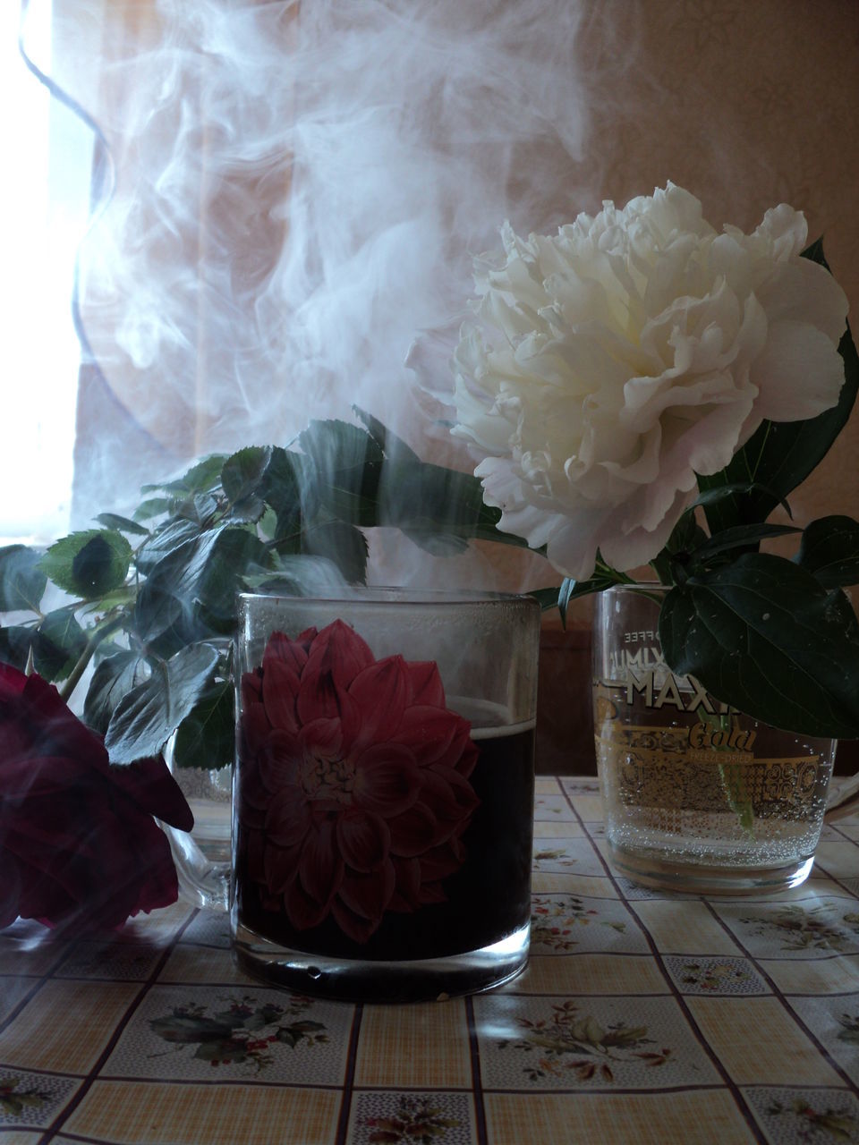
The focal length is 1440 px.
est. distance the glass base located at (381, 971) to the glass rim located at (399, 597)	9.7 centimetres
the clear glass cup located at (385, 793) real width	7.6 centimetres
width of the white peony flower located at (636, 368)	10.7 centimetres
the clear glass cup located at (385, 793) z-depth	35.9 centimetres
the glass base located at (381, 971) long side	7.2 centimetres
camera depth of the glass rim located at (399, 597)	38.7 centimetres
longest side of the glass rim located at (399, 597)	8.1 centimetres
